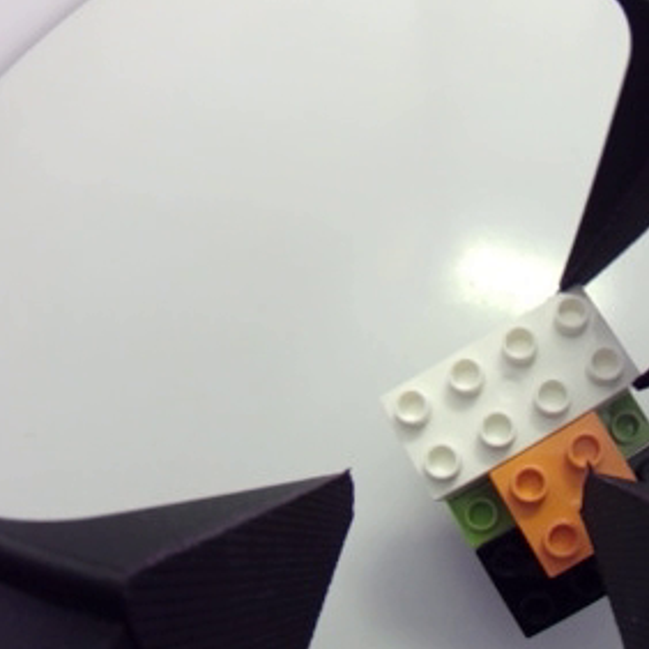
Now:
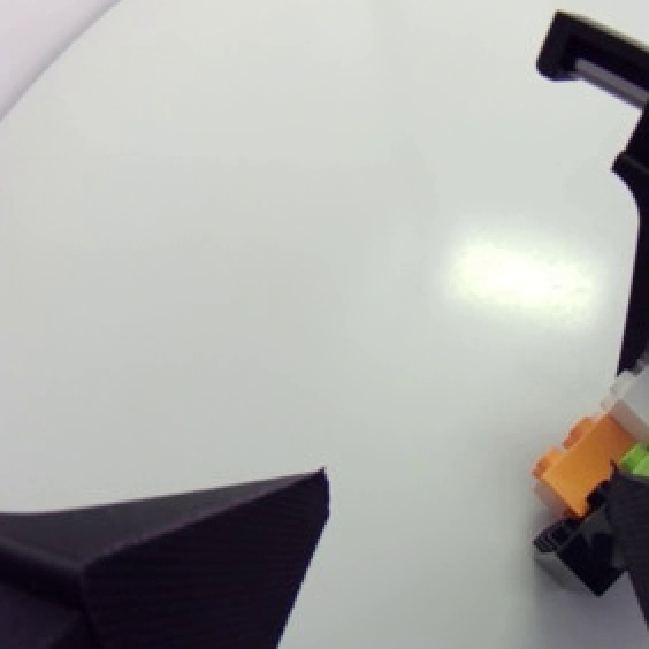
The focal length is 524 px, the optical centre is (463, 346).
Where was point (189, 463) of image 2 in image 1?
[227, 440]
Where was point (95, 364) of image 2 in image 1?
[119, 315]
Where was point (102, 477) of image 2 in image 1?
[116, 444]
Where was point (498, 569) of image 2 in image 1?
hidden
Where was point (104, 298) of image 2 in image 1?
[137, 242]
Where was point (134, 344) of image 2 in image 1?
[169, 297]
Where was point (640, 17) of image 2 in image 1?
out of view
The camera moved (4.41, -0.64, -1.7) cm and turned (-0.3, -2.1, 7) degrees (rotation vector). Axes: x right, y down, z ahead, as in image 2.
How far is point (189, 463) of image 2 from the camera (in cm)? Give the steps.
Same point in image 1: (227, 440)
Lens distortion: too large to triangulate
Estimated depth ≈ 21.8 cm
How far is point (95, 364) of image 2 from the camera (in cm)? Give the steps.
Same point in image 1: (119, 315)
Lens distortion: too large to triangulate
Estimated depth ≈ 24.2 cm
